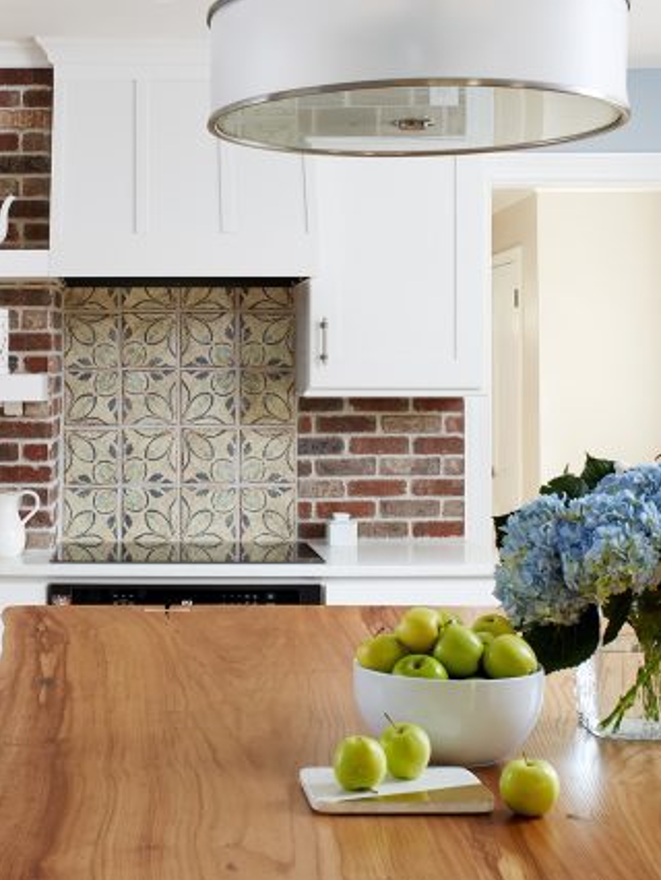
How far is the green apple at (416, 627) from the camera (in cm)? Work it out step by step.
Opposite edges: (394, 629), (441, 629)
Real size ≈ 6.1 cm
Apparent size = 441 − 394 = 47 px
Focal length ≈ 1380 px
Depth = focal length × real size ÷ apparent size = 1380 × 6.1 ÷ 47 = 179.1 cm
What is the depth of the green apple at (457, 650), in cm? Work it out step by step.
Opposite edges: (455, 620), (455, 679)
Real size ≈ 7.4 cm
Apparent size = 679 − 620 = 59 px
Depth = focal length × real size ÷ apparent size = 1380 × 7.4 ÷ 59 = 173.1 cm
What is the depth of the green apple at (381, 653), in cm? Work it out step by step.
Opposite edges: (393, 634), (363, 668)
Real size ≈ 5.9 cm
Apparent size = √((393 − 363)² + (668 − 634)²) = 45 px
Depth = focal length × real size ÷ apparent size = 1380 × 5.9 ÷ 45 = 180.9 cm
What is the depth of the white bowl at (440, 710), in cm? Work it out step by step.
Opposite edges: (353, 698), (543, 709)
Real size ≈ 23.5 cm
Apparent size = √((543 − 353)² + (709 − 698)²) = 190 px
Depth = focal length × real size ÷ apparent size = 1380 × 23.5 ÷ 190 = 170.7 cm
